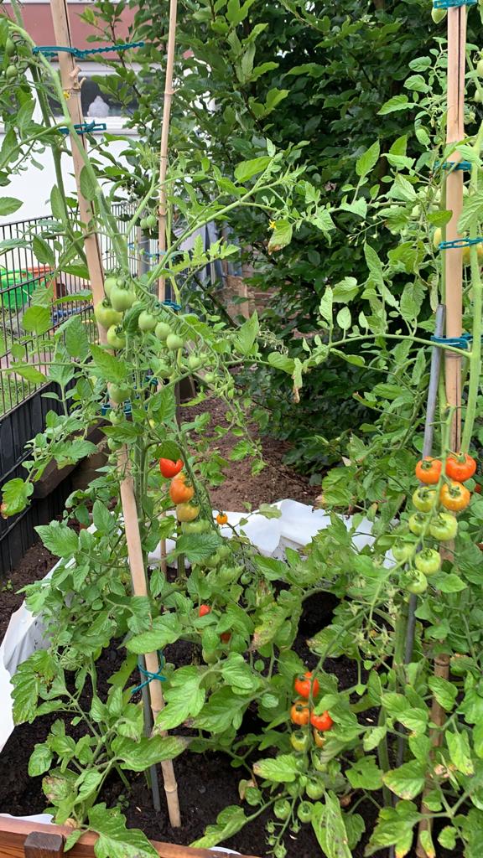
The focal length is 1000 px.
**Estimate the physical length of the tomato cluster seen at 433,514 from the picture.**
161 mm

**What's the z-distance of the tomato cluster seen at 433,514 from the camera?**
1105 mm

